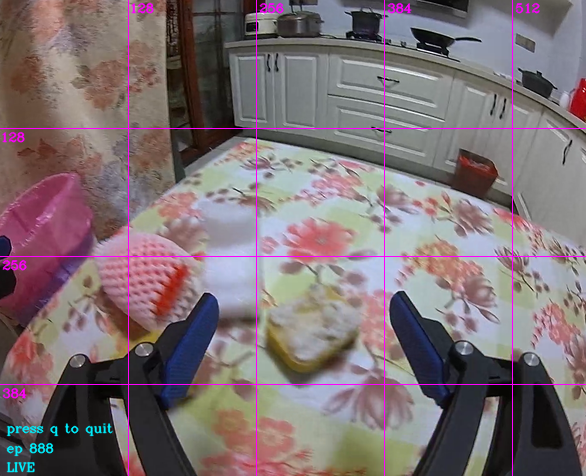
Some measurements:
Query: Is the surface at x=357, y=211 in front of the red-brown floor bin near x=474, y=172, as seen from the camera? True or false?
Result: True
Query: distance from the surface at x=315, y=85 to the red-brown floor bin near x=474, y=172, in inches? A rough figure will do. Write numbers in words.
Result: Forty-two inches
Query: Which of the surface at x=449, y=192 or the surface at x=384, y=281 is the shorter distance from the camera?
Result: The surface at x=384, y=281
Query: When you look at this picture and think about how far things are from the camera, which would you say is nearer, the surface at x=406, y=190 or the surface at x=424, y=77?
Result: The surface at x=406, y=190
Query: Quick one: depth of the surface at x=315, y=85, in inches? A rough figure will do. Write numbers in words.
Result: Fifty-six inches
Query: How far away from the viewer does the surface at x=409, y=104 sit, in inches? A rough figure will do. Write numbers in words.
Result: Forty-eight inches
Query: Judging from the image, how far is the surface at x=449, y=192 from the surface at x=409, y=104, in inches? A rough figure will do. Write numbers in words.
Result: Forty-seven inches
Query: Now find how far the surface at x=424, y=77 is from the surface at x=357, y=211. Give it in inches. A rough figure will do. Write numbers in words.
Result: Fifty-one inches
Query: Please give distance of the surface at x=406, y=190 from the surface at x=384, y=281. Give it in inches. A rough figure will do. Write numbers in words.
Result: Seven inches
